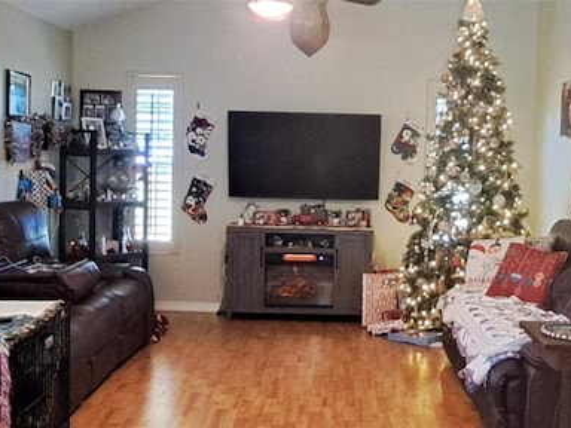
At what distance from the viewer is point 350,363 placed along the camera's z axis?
224 inches

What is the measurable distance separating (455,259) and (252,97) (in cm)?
242

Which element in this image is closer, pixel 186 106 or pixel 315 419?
pixel 315 419

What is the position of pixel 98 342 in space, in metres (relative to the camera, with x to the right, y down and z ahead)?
(-1.13, 0.78, 4.90)

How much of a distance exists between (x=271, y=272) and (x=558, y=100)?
111 inches

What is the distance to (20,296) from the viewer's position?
190 inches

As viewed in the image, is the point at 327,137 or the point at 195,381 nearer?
the point at 195,381

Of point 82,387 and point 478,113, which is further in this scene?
point 478,113

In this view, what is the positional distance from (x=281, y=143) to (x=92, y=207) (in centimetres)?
172

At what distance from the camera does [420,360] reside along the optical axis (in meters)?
5.74

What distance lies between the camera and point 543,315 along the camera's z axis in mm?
4663

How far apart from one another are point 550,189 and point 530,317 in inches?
91.7

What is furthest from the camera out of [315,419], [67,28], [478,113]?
[67,28]

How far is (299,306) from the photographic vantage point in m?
7.02

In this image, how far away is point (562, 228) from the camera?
551cm

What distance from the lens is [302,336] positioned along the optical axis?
6.48 metres

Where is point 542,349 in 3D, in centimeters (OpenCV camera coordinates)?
(111, 59, 344)

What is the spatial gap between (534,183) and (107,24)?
13.5 feet

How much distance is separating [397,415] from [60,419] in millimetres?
1923

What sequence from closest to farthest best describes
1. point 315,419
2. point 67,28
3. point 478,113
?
point 315,419
point 478,113
point 67,28

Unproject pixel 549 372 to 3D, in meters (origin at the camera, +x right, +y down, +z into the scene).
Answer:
(1.25, 0.75, 3.75)

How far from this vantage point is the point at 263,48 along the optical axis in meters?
7.26

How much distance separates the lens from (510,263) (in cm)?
533
